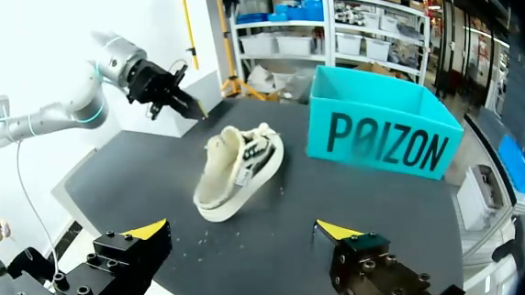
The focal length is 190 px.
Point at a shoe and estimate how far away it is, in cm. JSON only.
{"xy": [238, 169], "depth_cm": 34.2}
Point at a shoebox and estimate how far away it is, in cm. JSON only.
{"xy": [380, 127], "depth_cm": 32.5}
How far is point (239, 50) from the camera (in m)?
2.309
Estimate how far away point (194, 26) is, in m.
1.954
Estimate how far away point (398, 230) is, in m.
0.259
